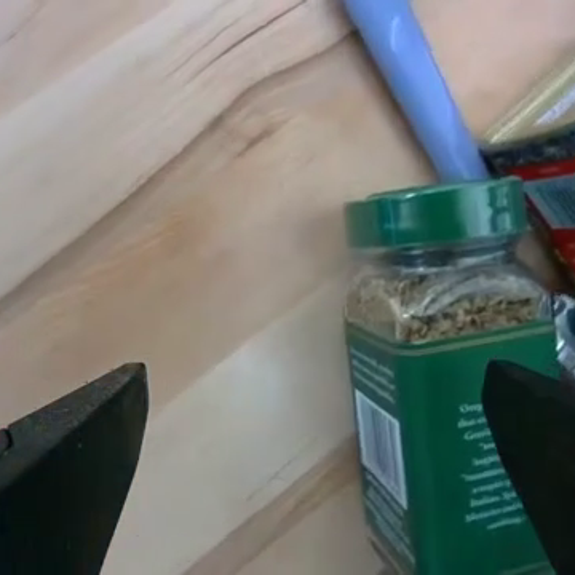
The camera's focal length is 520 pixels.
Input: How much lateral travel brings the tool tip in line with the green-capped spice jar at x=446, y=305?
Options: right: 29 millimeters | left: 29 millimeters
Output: right: 29 millimeters
